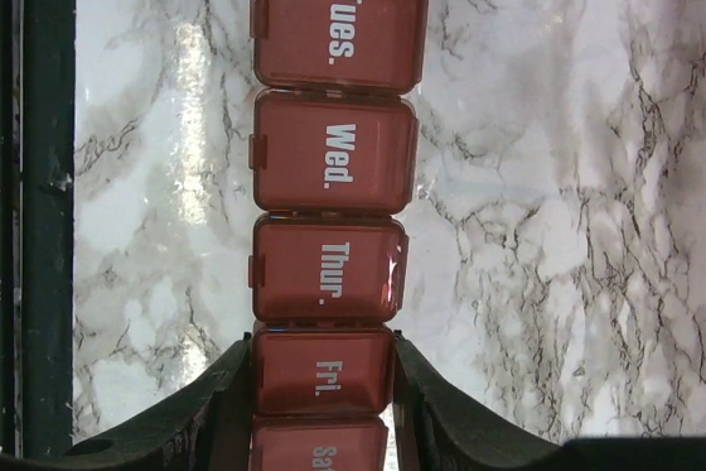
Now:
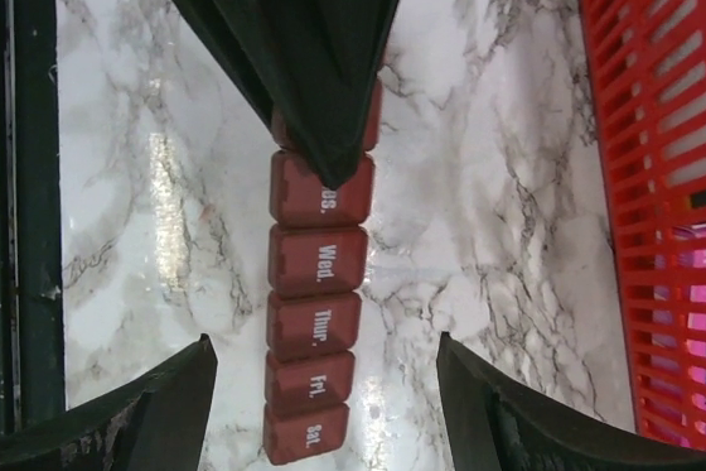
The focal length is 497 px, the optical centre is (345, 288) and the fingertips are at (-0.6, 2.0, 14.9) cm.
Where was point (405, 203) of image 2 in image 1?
[498, 103]
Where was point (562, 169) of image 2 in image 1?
[700, 75]
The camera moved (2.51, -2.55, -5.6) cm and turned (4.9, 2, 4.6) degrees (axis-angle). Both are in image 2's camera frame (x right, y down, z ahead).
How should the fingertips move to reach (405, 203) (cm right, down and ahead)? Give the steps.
In image 1: (498, 103)
Lens distortion: small
Without the rotation = (498, 103) rotated by (-4.9, -2, -4.6) degrees = (462, 141)
Disparity in y = 141 − 203 = -62 px
Pixels from centre = 141 − 288 = -147 px
Depth = (focal length × move down − pixels from centre × move ahead) ÷ disparity = (497 × (-2.55) − (-147) × (-5.6)) ÷ (-62) = (-1267.35 − 823.2) ÷ (-62) = -2090.55 ÷ (-62) = 33.7 cm
Right of the camera = (x − centre x) × depth ÷ focal length = (405 − 345) × 33.7 ÷ 497 = 4.1 cm
Down from the camera = (y − centre y) × depth ÷ focal length = (203 − 288) × 33.7 ÷ 497 = -5.8 cm
Offset = (right, down, depth) − fingertips = (4.1, -5.8, 33.7) − (-0.6, 2.0, 14.9) = (4.7, -7.8, 18.8) cm
Would the fingertips close on that exact spot? no
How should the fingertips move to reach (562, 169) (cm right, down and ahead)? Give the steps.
In image 1: (700, 75)
Lens distortion: small
Without the rotation = (700, 75) rotated by (-4.9, -2, -4.6) degrees = (648, 103)
Disparity in x = 648 − 562 = 86 px
Pixels from centre = 648 − 345 = 303 px
Depth = (focal length × move right − pixels from centre × move ahead) ÷ disparity = (497 × 2.51 − 303 × (-5.6)) ÷ 86 = (1247.47 − (-1696.8)) ÷ 86 = 2944.27 ÷ 86 = 34.2 cm
Right of the camera ≈ 15.2 cm
Down from the camera ≈ -8.2 cm
Offset = (right, down, depth) − fingertips = (15.2, -8.2, 34.2) − (-0.6, 2.0, 14.9) = (15.8, -10.2, 19.3) cm
Would the fingertips close on that exact spot? no
